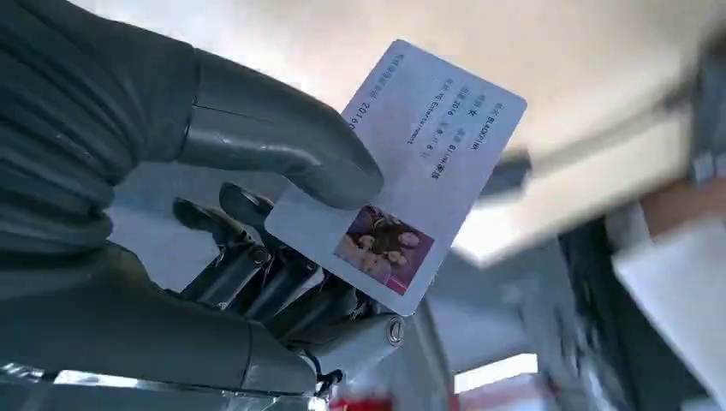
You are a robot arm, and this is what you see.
[request] Distance from camera: which is greater, the surface at x=384, y=36 or the surface at x=497, y=185? Reply in plain English.
[reply] Of the surface at x=384, y=36 and the surface at x=497, y=185, the one farther from the camera is the surface at x=497, y=185.
[request] How far does the surface at x=499, y=173 lie from the point of view of this shot? I need it in inches. No need to be exact. Reply in plain English.
[reply] The surface at x=499, y=173 is at a depth of 12 inches.
[request] Work out how far the surface at x=531, y=168 is from the camera's viewpoint. I need it in inches. No need to be exact. Reply in plain English.
[reply] From the look of it, the surface at x=531, y=168 is 13 inches from the camera.
[request] What's the z-distance of the surface at x=526, y=175 from the camera? I need it in inches. No need to be exact. Reply in plain English.
[reply] The camera's distance to the surface at x=526, y=175 comes out to 13 inches.
[request] Based on this photo, what's the distance between the surface at x=499, y=173 and the surface at x=526, y=175? I need it in inches. No need to be exact. Reply in plain English.
[reply] Between the surface at x=499, y=173 and the surface at x=526, y=175, the distance is 1 inch.
